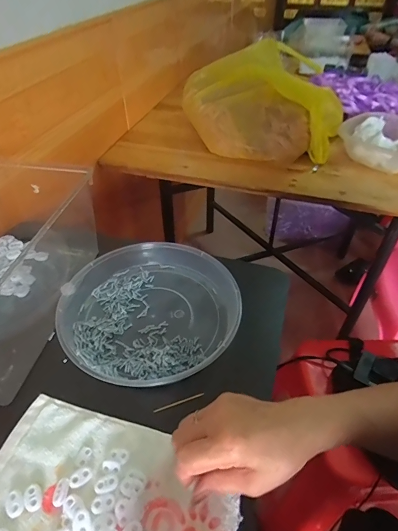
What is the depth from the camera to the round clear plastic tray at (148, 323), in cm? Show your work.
Edge pixels: (55, 315), (241, 315)
Actual span across the view ≈ 25.3 cm
Span in the image = 241 - 55 = 186 px
Focal length ≈ 340 px
Distance = focal length * actual span / span in the image = 340 * 25.3 / 186 = 46.2 cm
